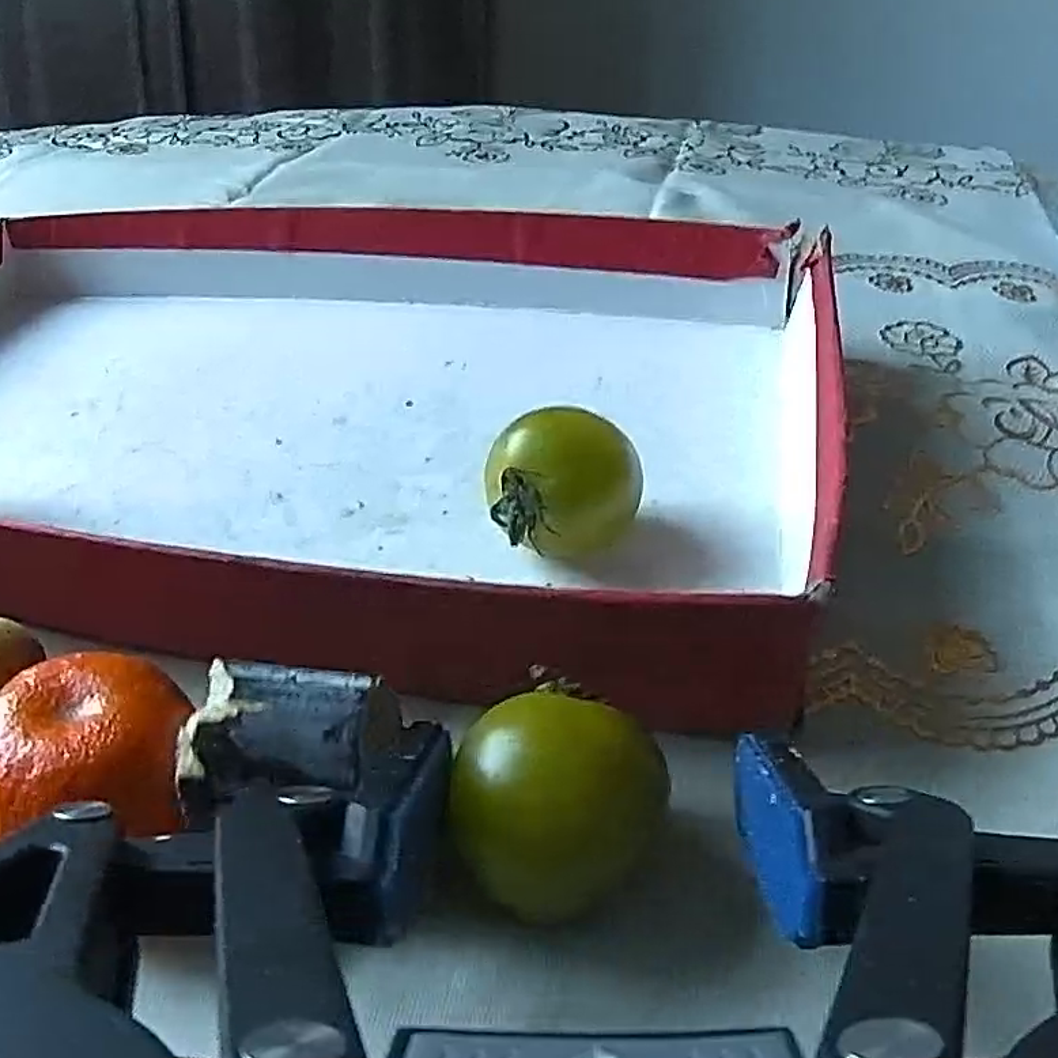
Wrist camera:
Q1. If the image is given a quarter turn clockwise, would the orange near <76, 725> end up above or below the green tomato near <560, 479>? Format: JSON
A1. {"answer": "above"}

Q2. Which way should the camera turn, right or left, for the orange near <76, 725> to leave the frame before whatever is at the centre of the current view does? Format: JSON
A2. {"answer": "right"}

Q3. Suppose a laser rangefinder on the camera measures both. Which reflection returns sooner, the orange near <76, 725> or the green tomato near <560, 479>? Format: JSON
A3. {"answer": "the orange"}

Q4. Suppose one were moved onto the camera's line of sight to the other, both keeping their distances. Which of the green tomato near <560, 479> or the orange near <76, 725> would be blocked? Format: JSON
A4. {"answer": "the green tomato"}

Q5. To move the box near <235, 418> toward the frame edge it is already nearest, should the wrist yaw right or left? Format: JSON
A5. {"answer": "right"}

